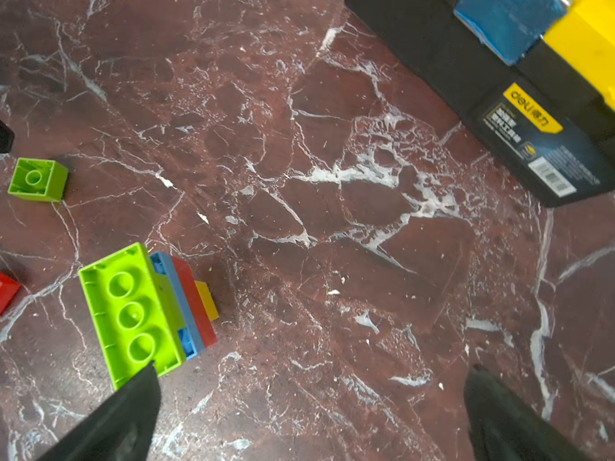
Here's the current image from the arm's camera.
Prompt: Is the square lime-green brick at (38, 181) left or right of the robot hand?
Response: Left.

Prompt: Could you estimate how far the square lime-green brick at (38, 181) is from the camera? (Unit: cm)
Response: 27.5 centimetres.

